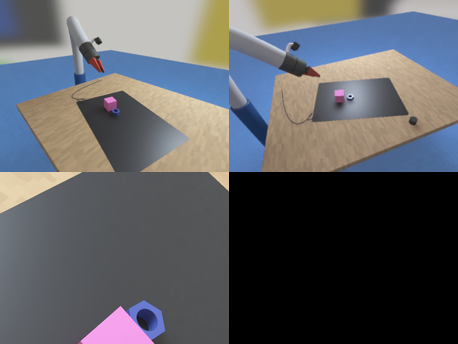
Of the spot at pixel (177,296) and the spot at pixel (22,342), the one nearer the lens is the spot at pixel (22,342).
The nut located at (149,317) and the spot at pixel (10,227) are 6 inches apart.
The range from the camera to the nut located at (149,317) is 14 inches.
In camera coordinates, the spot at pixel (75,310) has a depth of 13 inches.
